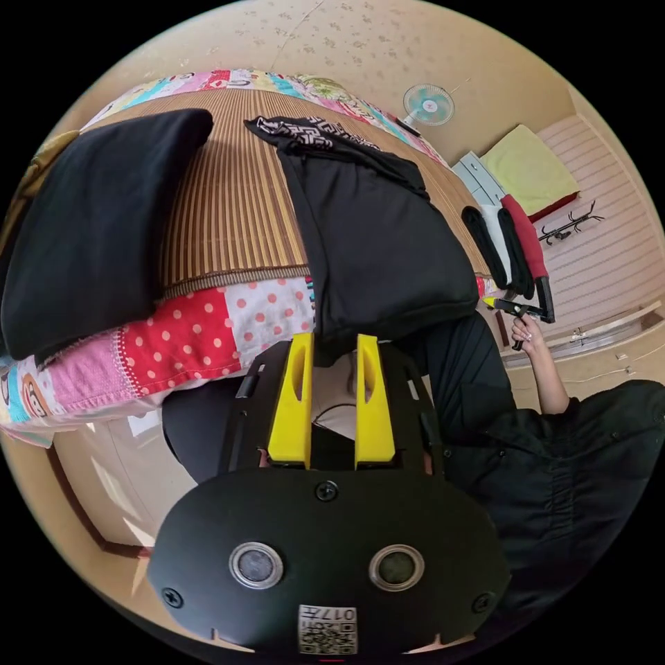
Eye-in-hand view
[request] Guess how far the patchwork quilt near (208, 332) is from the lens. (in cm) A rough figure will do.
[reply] 15
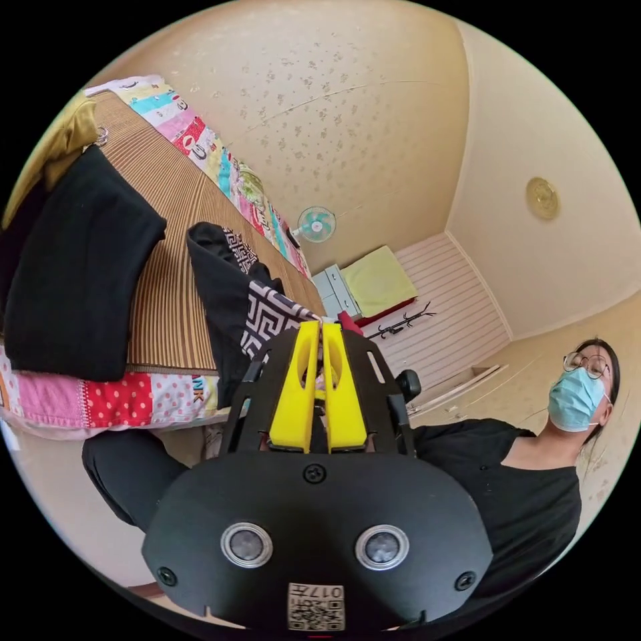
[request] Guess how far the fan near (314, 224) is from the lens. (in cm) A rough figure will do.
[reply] 160
